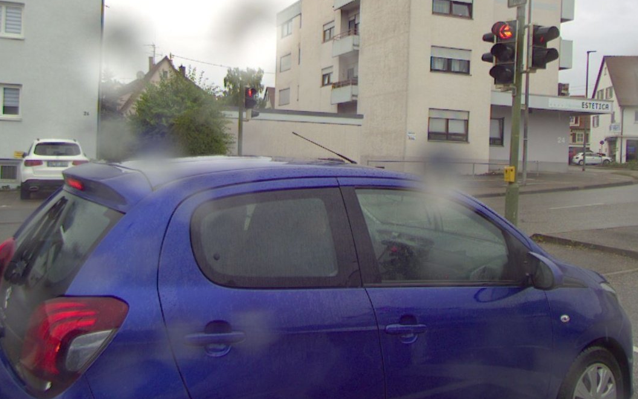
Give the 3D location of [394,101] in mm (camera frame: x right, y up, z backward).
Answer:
(3732, 4794, -30244)

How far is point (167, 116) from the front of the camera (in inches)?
660

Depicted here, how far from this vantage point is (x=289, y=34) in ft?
158

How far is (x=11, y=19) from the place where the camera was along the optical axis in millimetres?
18737

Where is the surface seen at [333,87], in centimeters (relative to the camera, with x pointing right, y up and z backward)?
(84, 645, -3532)

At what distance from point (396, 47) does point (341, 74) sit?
6684 mm

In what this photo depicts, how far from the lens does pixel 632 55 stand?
74800 mm

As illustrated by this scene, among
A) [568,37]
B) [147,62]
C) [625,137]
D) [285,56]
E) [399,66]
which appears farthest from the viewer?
[625,137]

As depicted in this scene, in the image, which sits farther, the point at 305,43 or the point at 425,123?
the point at 305,43

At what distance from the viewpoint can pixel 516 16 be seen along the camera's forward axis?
26.7 ft

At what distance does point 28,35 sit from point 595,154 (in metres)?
66.8

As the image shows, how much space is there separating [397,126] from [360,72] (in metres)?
5.02

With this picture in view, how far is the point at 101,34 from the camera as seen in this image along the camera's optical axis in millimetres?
19804

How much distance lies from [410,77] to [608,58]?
55.3m

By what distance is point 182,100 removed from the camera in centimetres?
1708

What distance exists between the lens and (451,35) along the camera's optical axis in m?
30.4

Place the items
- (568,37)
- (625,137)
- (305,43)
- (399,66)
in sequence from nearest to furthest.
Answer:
(399,66), (568,37), (305,43), (625,137)

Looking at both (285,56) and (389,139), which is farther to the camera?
(285,56)

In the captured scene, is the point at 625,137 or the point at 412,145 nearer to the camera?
the point at 412,145

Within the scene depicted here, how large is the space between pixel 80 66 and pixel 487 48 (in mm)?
15825

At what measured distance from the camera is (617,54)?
7514 cm

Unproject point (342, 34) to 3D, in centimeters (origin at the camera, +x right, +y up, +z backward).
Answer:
(135, 919, -3412)

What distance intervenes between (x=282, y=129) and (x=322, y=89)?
60.7ft
